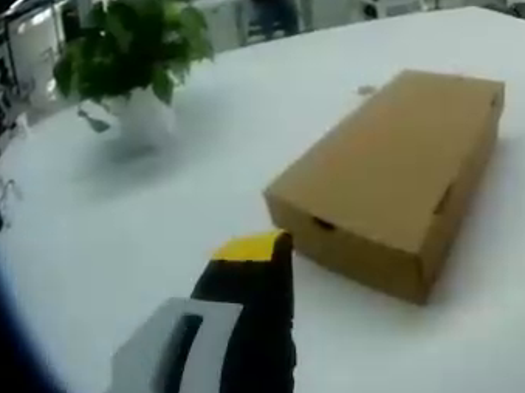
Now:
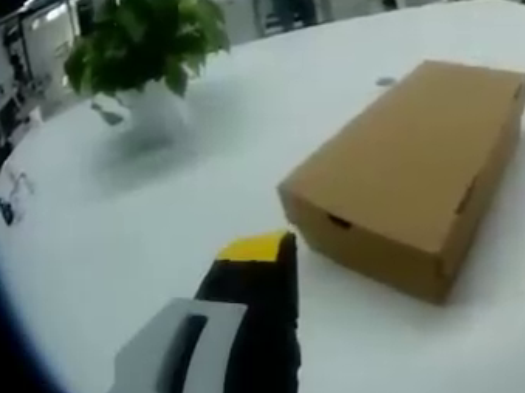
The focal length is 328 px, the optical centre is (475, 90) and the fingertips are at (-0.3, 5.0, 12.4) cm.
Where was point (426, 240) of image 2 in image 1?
[406, 241]
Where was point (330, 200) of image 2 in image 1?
[315, 203]
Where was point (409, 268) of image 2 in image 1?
[390, 268]
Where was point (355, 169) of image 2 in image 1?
[338, 174]
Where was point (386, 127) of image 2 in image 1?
[367, 134]
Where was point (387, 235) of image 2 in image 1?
[369, 237]
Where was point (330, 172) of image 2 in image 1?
[314, 177]
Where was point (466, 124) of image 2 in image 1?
[444, 130]
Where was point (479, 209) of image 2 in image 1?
[458, 211]
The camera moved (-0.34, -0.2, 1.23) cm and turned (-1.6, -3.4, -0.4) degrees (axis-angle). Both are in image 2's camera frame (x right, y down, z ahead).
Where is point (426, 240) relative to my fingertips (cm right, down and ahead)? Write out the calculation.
Same point in image 1: (406, 241)
Lens distortion: too large to triangulate
Depth ≈ 20.1 cm
Right of the camera ≈ -3.2 cm
Down from the camera ≈ 10.1 cm
From the fingertips = (right, down, depth) − fingertips = (-3.2, 10.1, 20.1) − (-0.3, 5.0, 12.4) = (-2.9, 5.1, 7.7) cm
Between the fingers? no
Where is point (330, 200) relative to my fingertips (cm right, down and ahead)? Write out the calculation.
Same point in image 1: (315, 203)
Lens distortion: too large to triangulate
Depth ≈ 22.8 cm
Right of the camera ≈ -11.3 cm
Down from the camera ≈ 8.6 cm
From the fingertips = (right, down, depth) − fingertips = (-11.3, 8.6, 22.8) − (-0.3, 5.0, 12.4) = (-11.0, 3.6, 10.4) cm
Between the fingers? no
